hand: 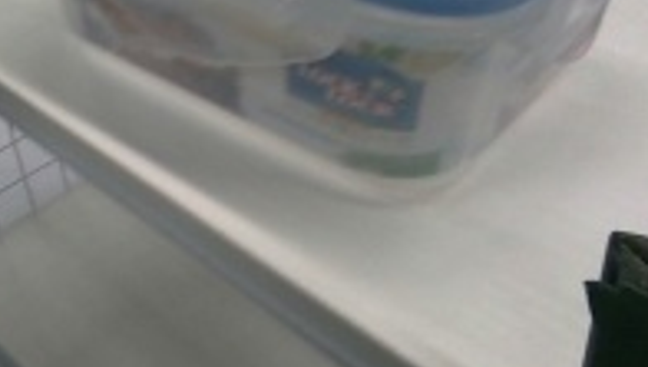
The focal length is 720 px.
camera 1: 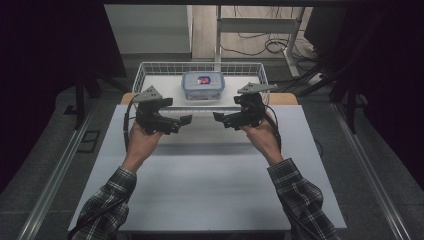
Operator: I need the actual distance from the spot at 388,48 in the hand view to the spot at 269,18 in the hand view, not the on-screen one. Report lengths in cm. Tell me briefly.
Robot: Around 2.5 cm, point to point.
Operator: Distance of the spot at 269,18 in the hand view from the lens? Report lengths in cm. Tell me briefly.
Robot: 13.9 cm.
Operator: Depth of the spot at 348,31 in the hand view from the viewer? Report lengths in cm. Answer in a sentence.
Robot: I'd estimate 13.0 cm.
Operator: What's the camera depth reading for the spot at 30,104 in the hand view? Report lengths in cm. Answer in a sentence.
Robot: That's 16.3 cm.
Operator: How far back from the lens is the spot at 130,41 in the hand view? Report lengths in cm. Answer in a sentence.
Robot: Its depth is about 17.3 cm.
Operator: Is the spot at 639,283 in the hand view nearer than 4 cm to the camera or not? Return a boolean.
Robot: False
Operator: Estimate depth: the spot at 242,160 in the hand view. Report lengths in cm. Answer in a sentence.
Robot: That's 16.0 cm.
